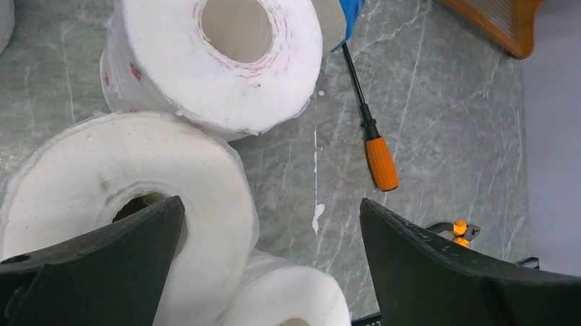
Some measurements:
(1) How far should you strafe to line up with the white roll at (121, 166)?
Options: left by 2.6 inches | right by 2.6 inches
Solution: left by 2.6 inches
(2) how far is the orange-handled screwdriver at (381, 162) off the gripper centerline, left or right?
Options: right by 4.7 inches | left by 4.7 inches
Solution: right by 4.7 inches
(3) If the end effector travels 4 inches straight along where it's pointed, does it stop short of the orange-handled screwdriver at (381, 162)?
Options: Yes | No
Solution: Yes
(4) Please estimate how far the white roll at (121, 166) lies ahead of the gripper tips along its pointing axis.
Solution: 0.2 inches
